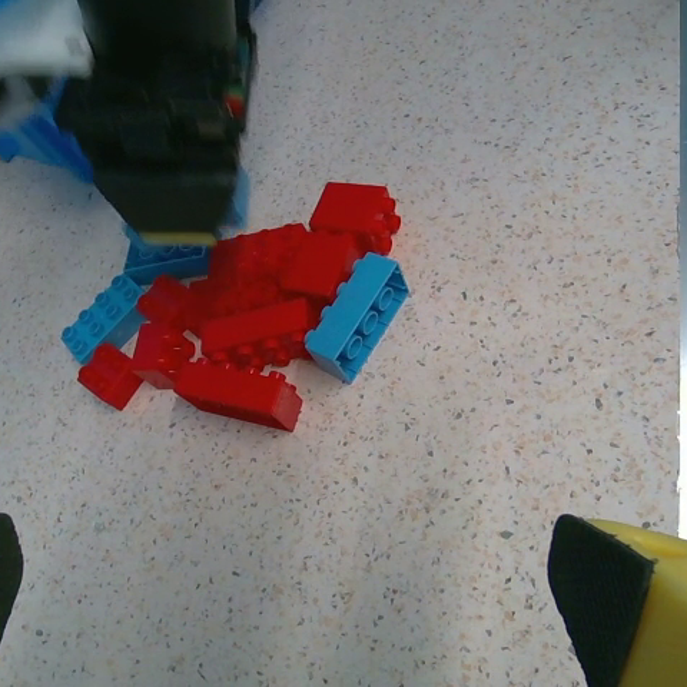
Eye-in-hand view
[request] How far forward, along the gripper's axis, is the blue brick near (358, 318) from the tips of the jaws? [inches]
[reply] Close to 7.6 inches.
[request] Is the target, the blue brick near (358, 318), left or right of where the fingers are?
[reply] Right!
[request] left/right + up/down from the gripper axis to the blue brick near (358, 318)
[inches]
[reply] The gripper should go 1.5 inches right and 1.8 inches down.
